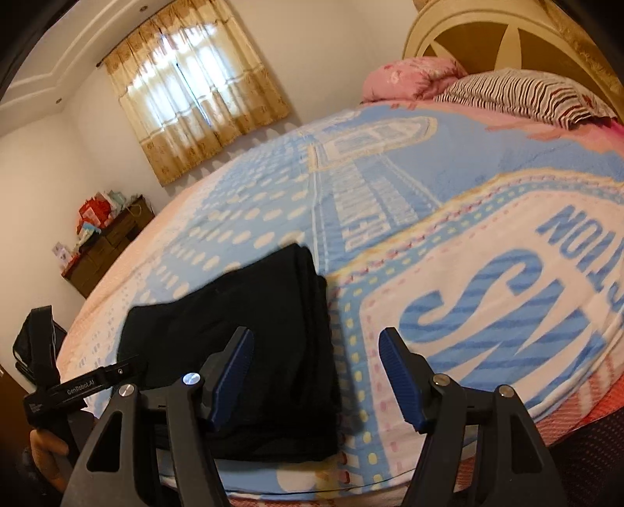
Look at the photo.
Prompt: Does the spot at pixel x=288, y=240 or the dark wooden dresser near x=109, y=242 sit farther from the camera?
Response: the dark wooden dresser near x=109, y=242

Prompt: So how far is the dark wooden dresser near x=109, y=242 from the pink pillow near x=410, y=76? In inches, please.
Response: 97.7 inches

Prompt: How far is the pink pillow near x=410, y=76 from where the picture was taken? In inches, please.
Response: 28.6 inches

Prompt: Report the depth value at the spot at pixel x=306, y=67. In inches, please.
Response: 63.7 inches

